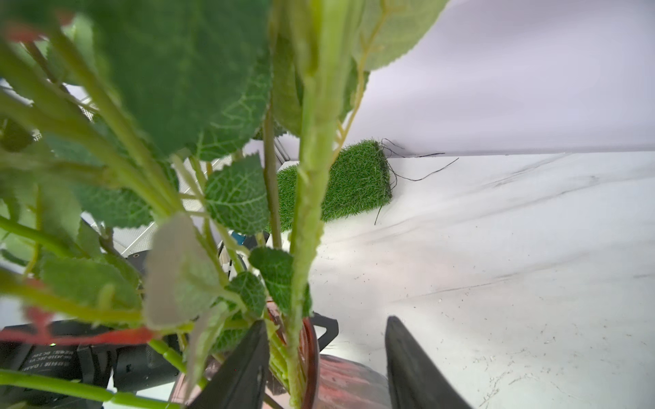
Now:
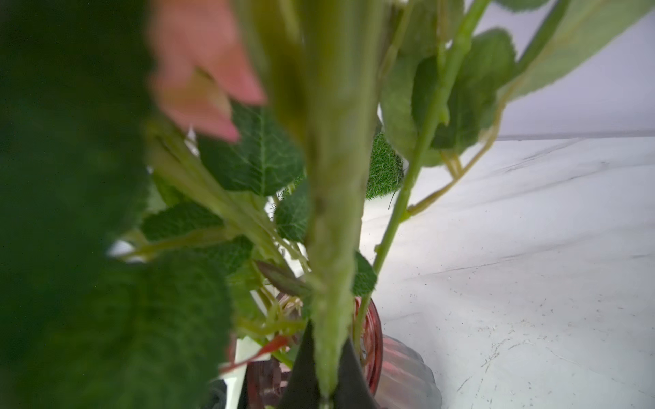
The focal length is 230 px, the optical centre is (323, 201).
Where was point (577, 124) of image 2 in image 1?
[563, 139]
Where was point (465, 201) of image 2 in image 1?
[454, 217]
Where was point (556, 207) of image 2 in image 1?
[550, 223]
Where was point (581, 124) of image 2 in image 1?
[567, 139]
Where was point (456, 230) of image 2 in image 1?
[446, 247]
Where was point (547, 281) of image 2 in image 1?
[546, 303]
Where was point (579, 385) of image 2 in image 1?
out of view
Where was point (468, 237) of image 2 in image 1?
[459, 254]
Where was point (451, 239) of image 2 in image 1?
[440, 257]
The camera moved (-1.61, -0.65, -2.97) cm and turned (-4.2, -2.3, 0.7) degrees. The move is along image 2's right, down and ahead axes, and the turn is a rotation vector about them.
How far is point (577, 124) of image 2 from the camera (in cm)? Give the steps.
Match in image 1: (563, 139)
Lens distortion: small
With the camera's turn undone = (563, 139) rotated by (4.2, 2.3, -0.7) degrees = (588, 114)
Shift in x = 588 − 577 = 11 px
Pixels from centre = 588 − 323 = 265 px
Depth = (focal length × move right − pixels from centre × move ahead) / shift = (230 × (-1.61) − 265 × (-2.97)) / 11 = (-370.3 − (-787.05)) / 11 = 416.75 / 11 = 37.9 cm
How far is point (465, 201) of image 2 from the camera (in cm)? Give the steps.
Match in image 1: (454, 217)
Lens distortion: small
With the camera's turn undone = (454, 217) rotated by (4.2, 2.3, -0.7) degrees = (466, 199)
Shift in y = 199 − 201 = -2 px, too small to triangulate
Depth by eye ≈ 39.8 cm
